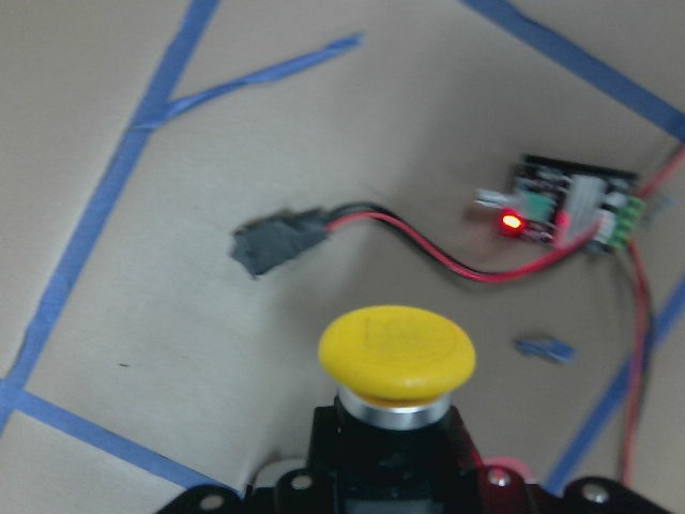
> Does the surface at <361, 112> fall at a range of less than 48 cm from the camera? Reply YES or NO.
YES
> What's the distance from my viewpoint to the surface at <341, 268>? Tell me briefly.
The estimated depth of the surface at <341, 268> from the camera is 21.3 cm.
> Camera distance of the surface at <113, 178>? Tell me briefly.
The surface at <113, 178> has a depth from the camera of 20.4 cm.
